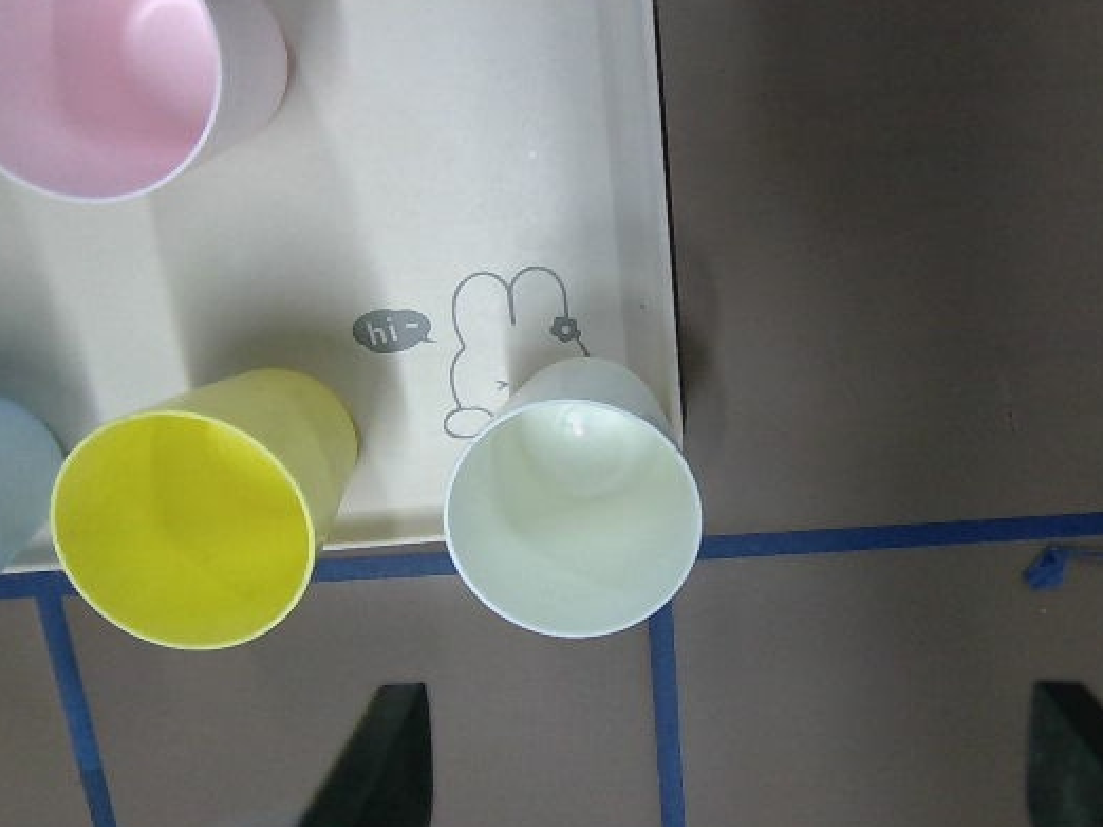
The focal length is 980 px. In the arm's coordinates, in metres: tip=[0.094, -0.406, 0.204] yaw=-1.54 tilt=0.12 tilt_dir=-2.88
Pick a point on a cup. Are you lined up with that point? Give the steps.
Cup: at (569, 495)
Where the gripper would land: (684, 383)
Gap right in the picture ≈ -0.044 m
Gap up in the picture ≈ -0.047 m
Picture right, in the arm's axes = (cos(yaw), sin(yaw)) = (cos(-1.54), sin(-1.54)) = (0.031, -1.000)
Picture up, in the arm's axes = (-sin(yaw), cos(yaw)) = (1.000, 0.031)
Move = gap right * picture right + gap up * picture up = -0.044 * (0.031, -1.000) + (-0.047) * (1.000, 0.031) = (-0.048, 0.043) m
Target = tip + move = (0.094, -0.406) + (-0.048, 0.043) = (0.046, -0.363) m
Distance to move = sqrt((-0.048)^2 + 0.043^2) = 0.064 m
Lined up (within 0.02 m)? 0.064 >= 0.02, so no
